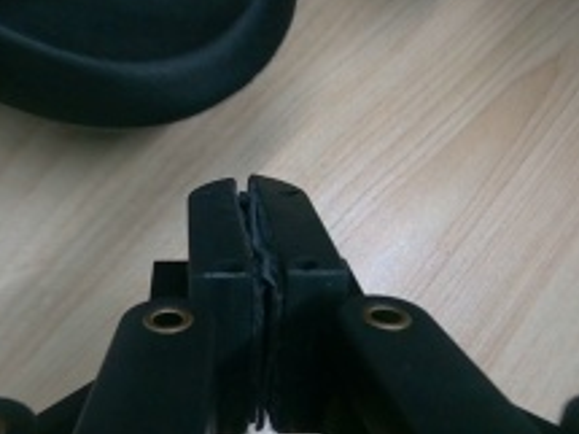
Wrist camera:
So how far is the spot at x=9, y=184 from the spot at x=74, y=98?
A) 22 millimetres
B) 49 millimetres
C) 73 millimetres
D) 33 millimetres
D

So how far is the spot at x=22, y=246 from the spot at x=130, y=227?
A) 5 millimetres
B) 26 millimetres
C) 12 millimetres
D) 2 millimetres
B

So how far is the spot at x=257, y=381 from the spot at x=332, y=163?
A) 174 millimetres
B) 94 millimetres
B

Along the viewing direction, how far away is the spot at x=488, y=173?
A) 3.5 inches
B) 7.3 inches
B

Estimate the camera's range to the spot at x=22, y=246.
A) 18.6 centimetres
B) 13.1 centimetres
B

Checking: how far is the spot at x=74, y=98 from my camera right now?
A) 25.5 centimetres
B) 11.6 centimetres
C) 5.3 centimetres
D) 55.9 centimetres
B

